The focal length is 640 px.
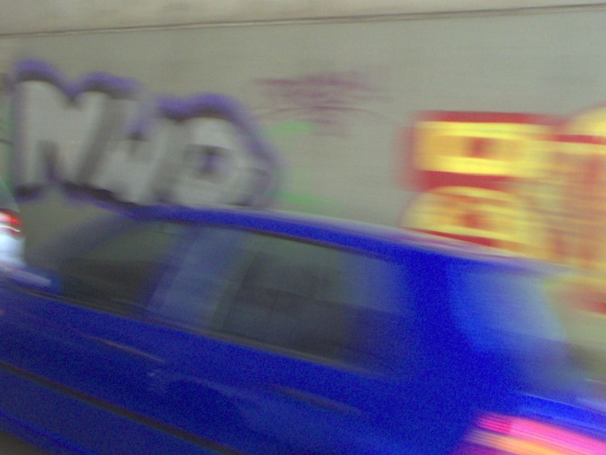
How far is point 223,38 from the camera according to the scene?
5.36 metres

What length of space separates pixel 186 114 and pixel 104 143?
993 mm

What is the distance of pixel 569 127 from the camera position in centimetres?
396

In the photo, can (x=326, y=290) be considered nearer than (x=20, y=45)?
Yes

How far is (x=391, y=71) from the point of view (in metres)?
4.53

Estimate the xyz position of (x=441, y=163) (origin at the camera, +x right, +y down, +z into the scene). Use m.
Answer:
(0.94, -0.42, 4.37)

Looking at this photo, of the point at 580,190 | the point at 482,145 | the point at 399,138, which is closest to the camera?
the point at 580,190

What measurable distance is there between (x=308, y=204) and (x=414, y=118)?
1.03m

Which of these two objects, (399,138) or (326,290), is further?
(399,138)

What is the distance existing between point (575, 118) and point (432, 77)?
96 cm

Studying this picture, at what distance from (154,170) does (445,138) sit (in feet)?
8.74

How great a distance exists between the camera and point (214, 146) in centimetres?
533

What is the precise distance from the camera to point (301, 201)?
4920 mm

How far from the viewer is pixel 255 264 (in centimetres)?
290

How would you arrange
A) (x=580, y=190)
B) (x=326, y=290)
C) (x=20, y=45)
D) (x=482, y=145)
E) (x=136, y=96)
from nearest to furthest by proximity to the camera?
(x=326, y=290) < (x=580, y=190) < (x=482, y=145) < (x=136, y=96) < (x=20, y=45)

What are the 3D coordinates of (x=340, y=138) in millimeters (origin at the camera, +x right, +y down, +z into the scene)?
(273, -638, 4757)

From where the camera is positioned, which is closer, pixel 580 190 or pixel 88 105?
pixel 580 190

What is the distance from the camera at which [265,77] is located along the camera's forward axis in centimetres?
510

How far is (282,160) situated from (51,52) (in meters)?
3.10

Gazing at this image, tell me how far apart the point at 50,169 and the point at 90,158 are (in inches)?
23.5

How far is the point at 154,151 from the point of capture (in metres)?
5.71

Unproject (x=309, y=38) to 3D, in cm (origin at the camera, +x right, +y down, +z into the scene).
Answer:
(5, -141, 492)

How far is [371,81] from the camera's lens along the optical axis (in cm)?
463
